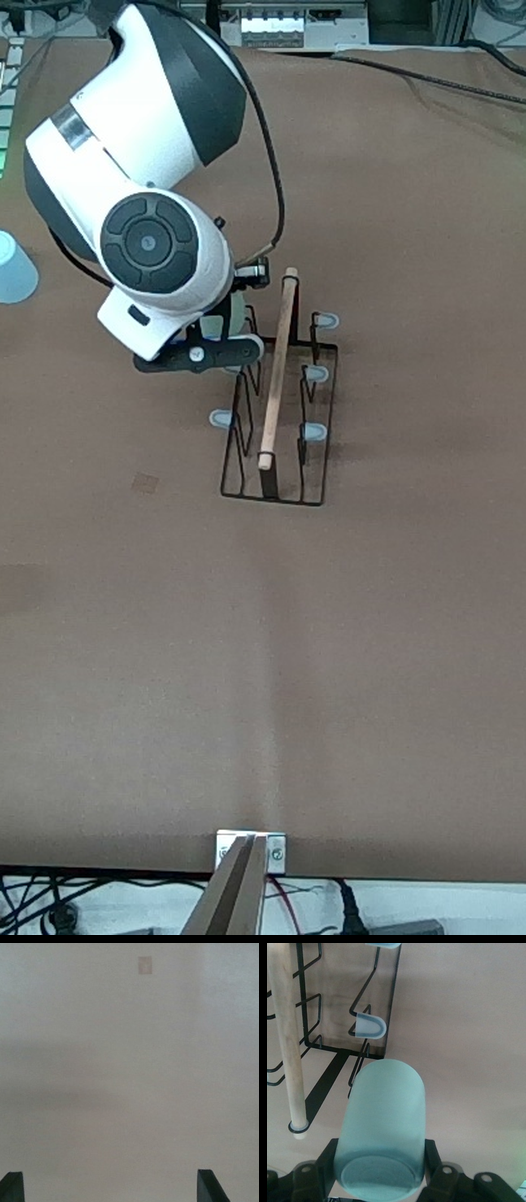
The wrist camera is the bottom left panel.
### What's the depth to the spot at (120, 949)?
499 millimetres

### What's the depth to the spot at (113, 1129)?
569 millimetres

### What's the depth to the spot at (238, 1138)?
560 millimetres

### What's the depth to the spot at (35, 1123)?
574 millimetres

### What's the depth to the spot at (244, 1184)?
579 millimetres

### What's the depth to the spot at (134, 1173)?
586 millimetres

